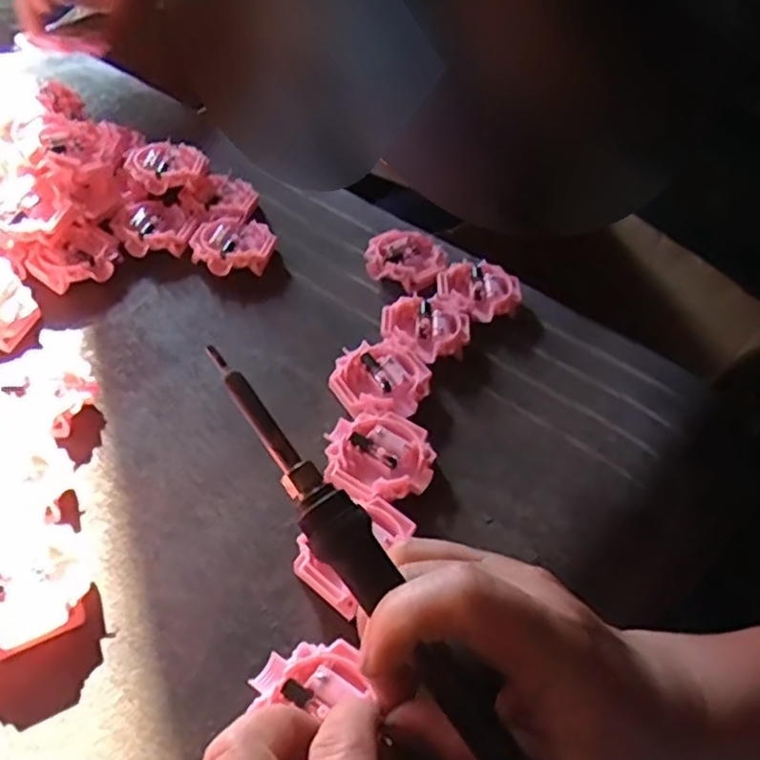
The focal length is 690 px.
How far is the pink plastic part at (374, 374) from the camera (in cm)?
38.4
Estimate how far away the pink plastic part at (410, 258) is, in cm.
46.2
